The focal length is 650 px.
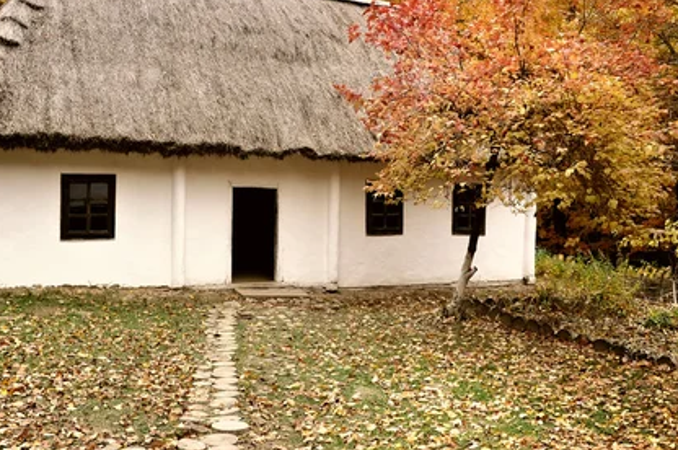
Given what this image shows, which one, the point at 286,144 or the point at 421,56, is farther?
the point at 286,144

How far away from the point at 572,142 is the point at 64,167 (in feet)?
28.4

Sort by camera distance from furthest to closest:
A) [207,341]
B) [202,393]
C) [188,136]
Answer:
[188,136] → [207,341] → [202,393]

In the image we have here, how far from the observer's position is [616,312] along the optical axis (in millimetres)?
10806

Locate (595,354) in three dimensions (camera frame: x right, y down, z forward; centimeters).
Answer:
(342, 173, 873)

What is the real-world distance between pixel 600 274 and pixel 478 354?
14.5ft

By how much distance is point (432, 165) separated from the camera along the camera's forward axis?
365 inches

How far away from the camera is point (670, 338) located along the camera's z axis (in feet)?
29.6

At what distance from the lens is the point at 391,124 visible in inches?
382

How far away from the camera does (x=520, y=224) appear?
15412 millimetres

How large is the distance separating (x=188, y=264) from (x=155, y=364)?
16.8 ft

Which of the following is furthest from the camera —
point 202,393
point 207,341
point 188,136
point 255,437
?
point 188,136

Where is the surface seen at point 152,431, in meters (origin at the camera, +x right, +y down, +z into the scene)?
(-1.61, 1.78, 5.64)

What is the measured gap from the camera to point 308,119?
12987 millimetres

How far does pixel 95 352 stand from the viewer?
800cm

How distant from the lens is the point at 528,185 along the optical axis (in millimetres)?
9341

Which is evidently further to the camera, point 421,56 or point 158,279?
point 158,279

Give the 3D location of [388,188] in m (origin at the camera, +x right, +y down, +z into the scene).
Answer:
(0.76, -0.56, 10.05)

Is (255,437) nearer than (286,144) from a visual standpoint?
Yes

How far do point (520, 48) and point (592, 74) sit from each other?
113 cm

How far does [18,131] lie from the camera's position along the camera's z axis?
10.8 m

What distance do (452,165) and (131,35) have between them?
7.66m

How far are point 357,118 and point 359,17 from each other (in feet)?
13.9
